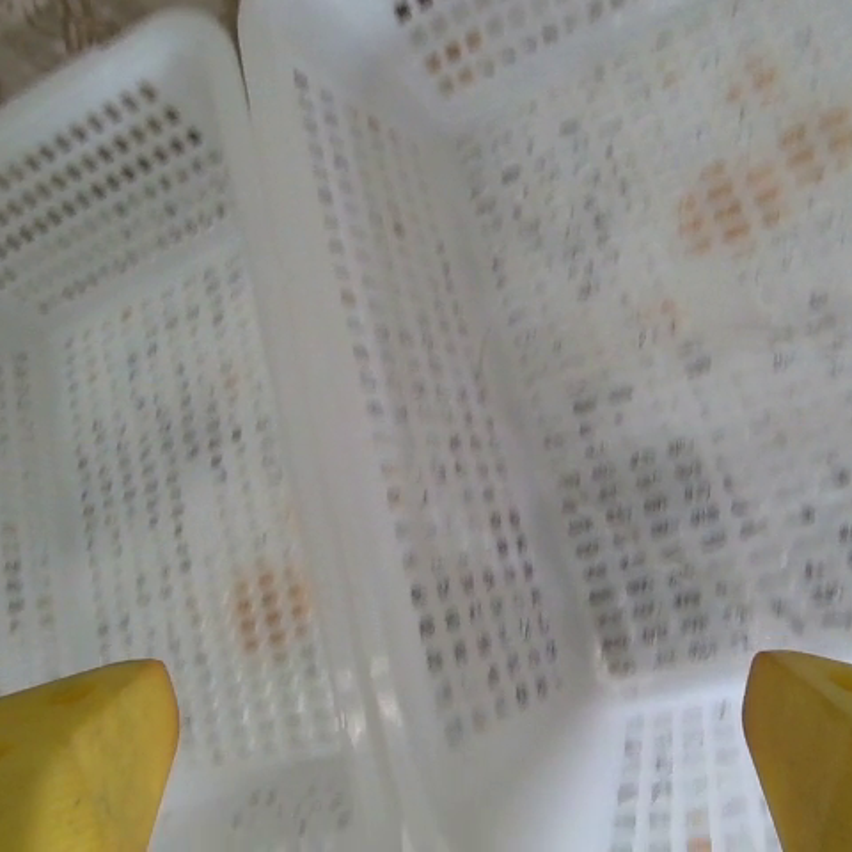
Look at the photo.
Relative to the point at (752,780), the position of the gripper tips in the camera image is higher.
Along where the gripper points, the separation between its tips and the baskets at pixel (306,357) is 6 inches.
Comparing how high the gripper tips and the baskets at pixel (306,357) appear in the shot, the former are lower.
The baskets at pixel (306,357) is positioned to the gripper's left.
